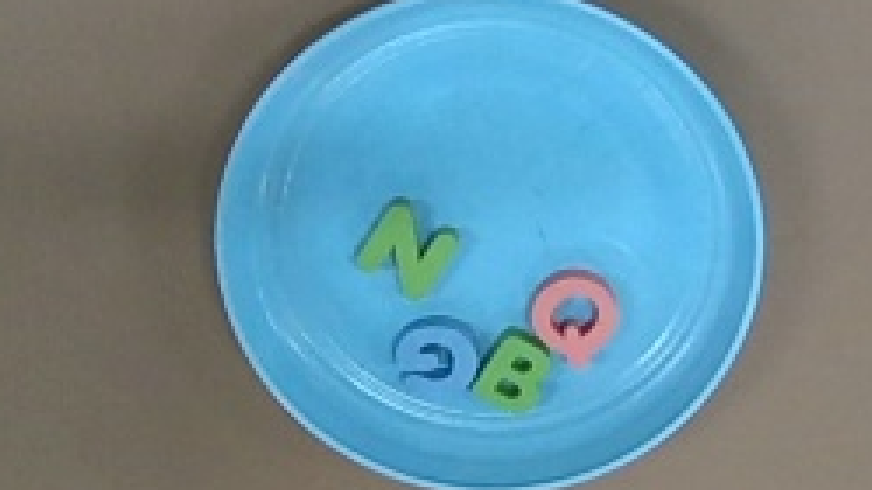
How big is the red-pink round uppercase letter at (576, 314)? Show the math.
Real size ≈ 3.4 cm
Edge pixels: (542, 286), (609, 342)
Size in pixels = √((609 - 542)² + (342 - 286)²) = 87 px
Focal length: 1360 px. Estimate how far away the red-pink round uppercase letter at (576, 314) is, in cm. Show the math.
Distance = focal length · real size / size in pixels = 1360 · 3.4 / 87 = 53.1 cm
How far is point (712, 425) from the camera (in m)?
0.539
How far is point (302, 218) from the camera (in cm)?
50.4
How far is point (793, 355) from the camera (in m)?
0.530
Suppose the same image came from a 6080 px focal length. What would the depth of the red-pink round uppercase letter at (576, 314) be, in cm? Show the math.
Distance = focal length · real size / size in pixels = 6080 · 3.4 / 87 = 237.6 cm
